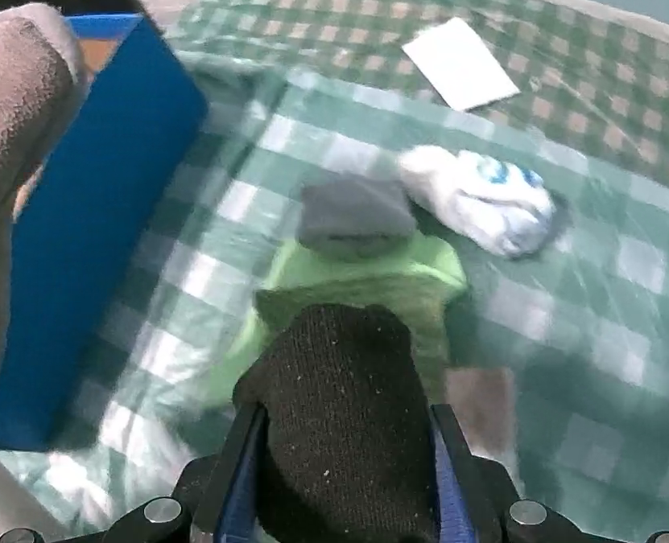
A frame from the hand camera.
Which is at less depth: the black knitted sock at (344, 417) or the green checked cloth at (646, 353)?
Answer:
the black knitted sock
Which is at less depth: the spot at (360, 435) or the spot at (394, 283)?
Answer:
the spot at (360, 435)
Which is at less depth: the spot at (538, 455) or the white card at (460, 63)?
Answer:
the spot at (538, 455)
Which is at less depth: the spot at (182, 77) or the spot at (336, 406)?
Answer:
the spot at (336, 406)
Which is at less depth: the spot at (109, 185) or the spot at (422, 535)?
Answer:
the spot at (422, 535)
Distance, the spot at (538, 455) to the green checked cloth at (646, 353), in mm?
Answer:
approx. 91 mm
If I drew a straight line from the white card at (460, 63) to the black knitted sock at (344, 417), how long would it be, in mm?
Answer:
approx. 762 mm
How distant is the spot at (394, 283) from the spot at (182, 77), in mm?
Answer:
approx. 224 mm
